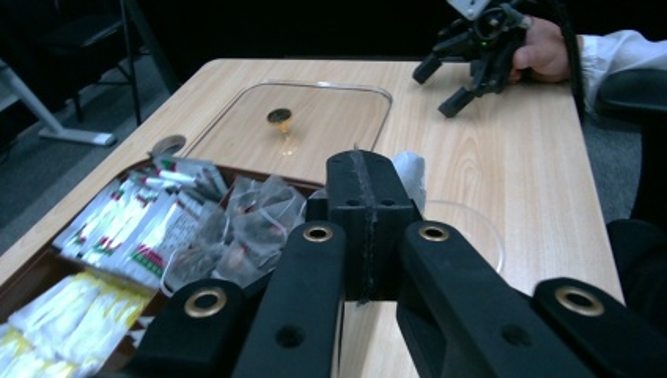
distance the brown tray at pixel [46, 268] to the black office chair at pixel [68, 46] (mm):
1768
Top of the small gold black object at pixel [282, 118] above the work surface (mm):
34
